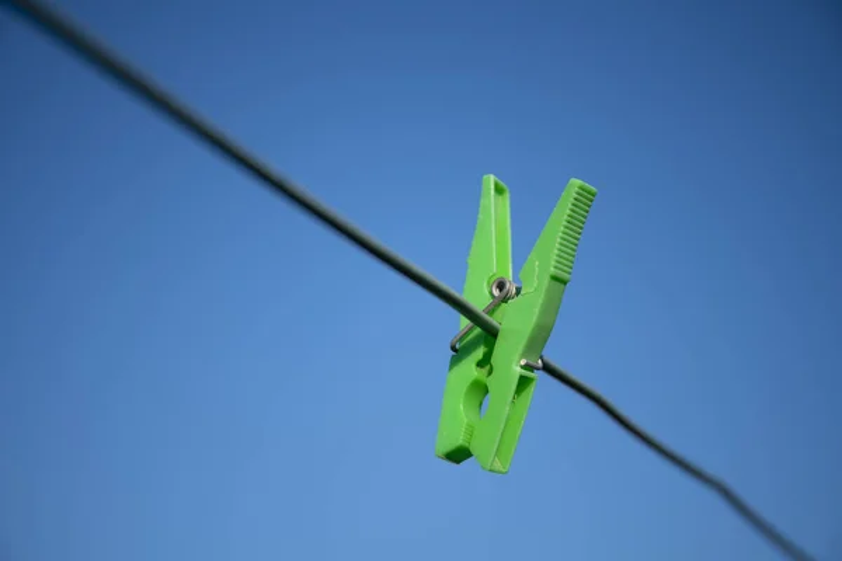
> Longest visible extent of the plastic clothespin at 517,327?
71 millimeters.
